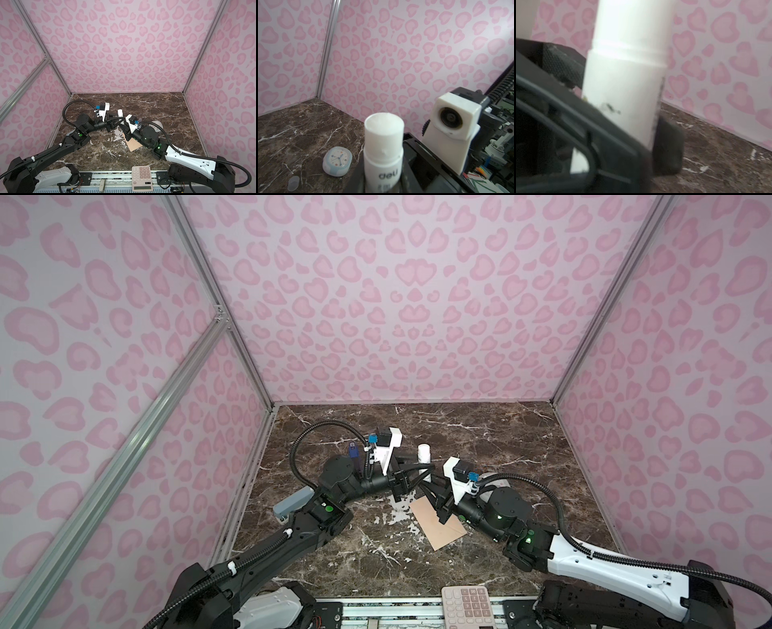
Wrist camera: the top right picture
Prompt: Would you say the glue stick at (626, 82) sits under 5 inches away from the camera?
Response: yes

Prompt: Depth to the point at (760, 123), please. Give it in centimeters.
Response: ~64.7 centimeters

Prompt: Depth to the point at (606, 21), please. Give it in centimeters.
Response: ~6.2 centimeters

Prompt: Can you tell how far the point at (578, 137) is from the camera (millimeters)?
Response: ~60 millimeters

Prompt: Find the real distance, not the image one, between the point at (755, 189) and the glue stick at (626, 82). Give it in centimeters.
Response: ~53.0 centimeters

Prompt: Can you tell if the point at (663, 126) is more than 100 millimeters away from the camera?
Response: no

